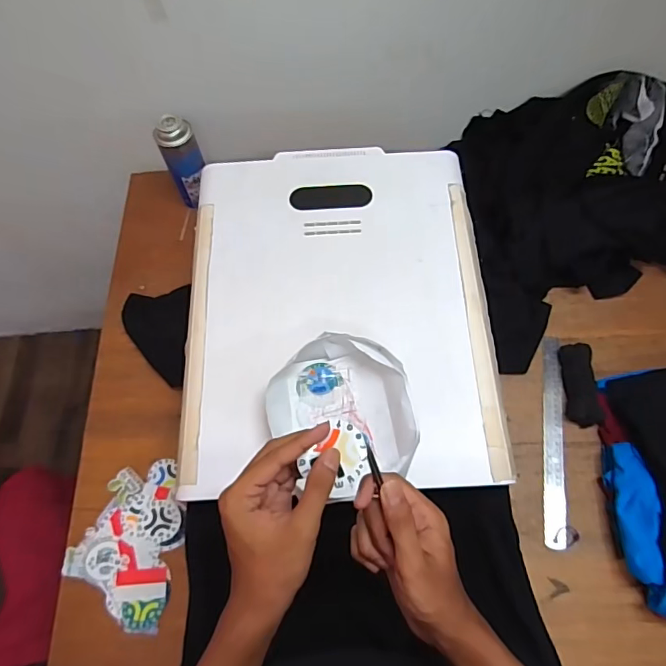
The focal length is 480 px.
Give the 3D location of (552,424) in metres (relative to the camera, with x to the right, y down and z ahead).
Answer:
(0.339, 0.142, 0.744)

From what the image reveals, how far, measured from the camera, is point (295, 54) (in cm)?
88.2

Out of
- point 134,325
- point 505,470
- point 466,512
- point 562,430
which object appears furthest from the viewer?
point 134,325

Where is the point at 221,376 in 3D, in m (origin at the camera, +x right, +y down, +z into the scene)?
(-0.143, 0.057, 0.622)

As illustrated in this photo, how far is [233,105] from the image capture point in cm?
91.5

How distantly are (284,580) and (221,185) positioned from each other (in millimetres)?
577

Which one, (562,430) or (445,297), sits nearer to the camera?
(445,297)

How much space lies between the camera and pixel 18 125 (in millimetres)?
1550

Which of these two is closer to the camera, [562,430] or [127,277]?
[562,430]

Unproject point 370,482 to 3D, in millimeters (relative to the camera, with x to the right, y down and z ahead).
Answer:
(31, 124, 400)

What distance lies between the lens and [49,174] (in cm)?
165.3

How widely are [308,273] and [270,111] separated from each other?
0.449 meters

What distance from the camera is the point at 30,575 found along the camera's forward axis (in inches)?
35.46

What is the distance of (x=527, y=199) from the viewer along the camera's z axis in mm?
810

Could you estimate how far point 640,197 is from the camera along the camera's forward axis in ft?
2.600

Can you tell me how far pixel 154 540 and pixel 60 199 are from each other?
1435 mm

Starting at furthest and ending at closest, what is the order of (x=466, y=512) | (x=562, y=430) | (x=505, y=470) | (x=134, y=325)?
(x=134, y=325)
(x=562, y=430)
(x=466, y=512)
(x=505, y=470)

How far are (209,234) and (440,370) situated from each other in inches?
15.04

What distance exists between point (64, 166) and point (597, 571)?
1.869 metres

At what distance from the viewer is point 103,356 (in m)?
0.805

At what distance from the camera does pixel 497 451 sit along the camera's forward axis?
0.571 meters

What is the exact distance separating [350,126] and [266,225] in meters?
0.406

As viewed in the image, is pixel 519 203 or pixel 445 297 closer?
pixel 445 297
